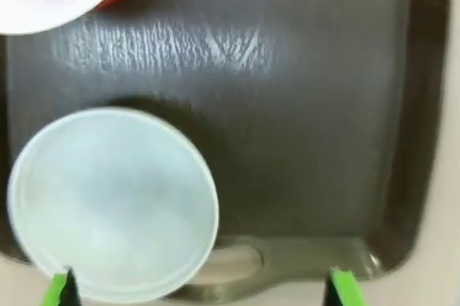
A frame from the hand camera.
- width of the bowl at (112,204) in scene: 11.8 cm
- the bowl at (112,204) range from camera: 27.2 cm
